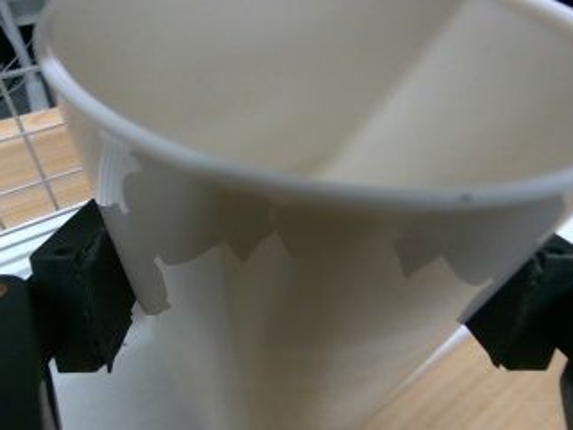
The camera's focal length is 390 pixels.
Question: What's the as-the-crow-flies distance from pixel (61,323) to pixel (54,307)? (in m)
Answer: That's roughly 0.004m.

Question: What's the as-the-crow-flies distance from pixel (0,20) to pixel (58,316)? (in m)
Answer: That's roughly 1.740m.

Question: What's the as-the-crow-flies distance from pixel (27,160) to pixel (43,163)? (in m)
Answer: That's roughly 0.012m.

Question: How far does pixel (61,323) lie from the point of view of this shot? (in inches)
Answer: It's about 2.9in away.

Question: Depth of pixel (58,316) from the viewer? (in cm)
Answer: Roughly 7.3cm from the viewpoint.

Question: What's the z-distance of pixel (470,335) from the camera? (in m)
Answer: Roughly 0.175m from the viewpoint.

